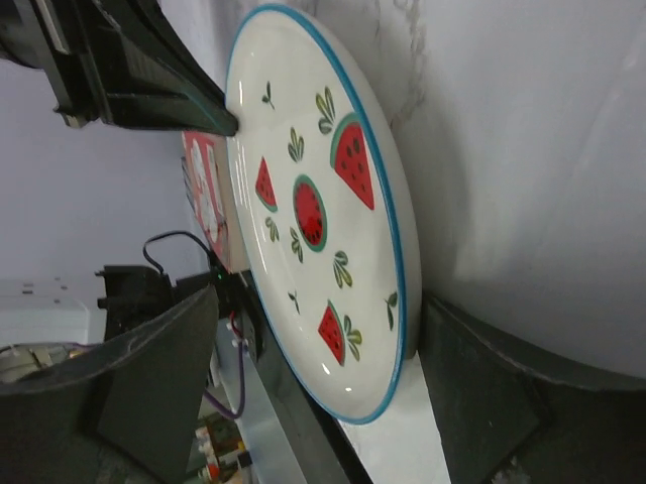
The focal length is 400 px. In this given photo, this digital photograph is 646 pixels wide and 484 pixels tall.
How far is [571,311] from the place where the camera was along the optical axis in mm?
96

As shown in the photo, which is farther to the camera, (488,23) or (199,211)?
(199,211)

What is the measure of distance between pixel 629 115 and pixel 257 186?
227 millimetres

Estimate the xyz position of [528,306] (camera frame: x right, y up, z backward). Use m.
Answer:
(0.057, -0.017, -0.107)

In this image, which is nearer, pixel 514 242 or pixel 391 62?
pixel 514 242

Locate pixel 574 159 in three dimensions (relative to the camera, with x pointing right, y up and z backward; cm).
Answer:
(5.7, 1.9, -8.7)

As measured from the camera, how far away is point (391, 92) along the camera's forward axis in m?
0.14

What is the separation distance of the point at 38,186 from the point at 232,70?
556mm

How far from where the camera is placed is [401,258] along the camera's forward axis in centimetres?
12.0

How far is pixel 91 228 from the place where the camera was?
2.274 feet

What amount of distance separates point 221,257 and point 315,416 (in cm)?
19.4

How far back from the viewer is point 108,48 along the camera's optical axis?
0.23 metres

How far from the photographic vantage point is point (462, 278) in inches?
5.04

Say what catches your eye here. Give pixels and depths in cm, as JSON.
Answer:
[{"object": "plate", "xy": [314, 212], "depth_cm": 20.4}]

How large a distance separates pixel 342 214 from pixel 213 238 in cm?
30.2

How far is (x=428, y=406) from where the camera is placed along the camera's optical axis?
0.539 ft

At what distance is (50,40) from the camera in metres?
0.22
